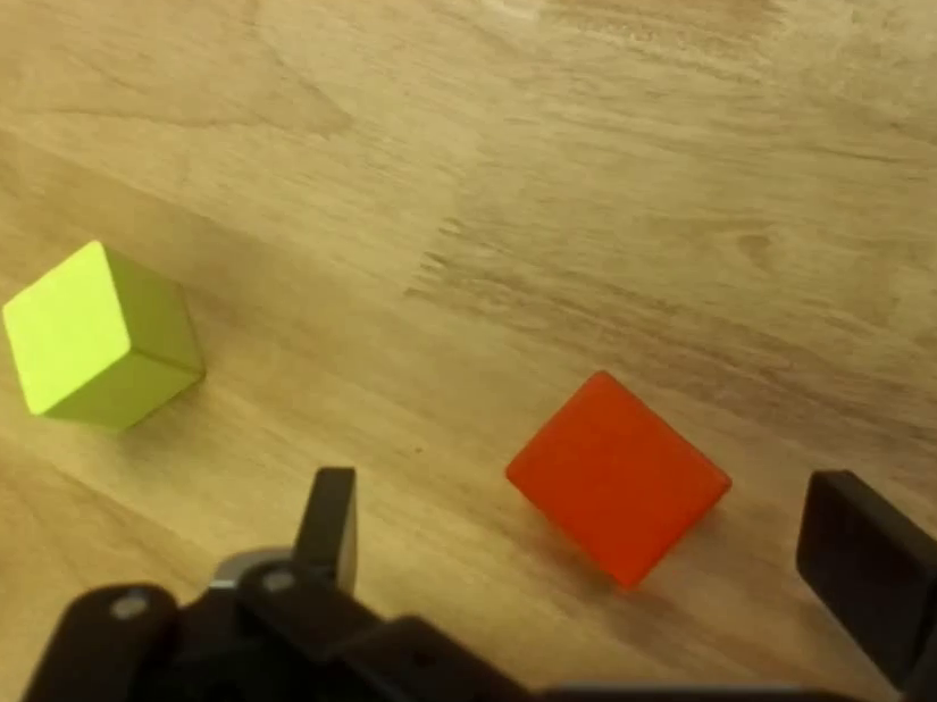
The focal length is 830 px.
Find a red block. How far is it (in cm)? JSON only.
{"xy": [619, 481], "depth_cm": 15.6}
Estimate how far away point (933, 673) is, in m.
0.09
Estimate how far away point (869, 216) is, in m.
0.18
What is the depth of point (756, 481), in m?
0.18
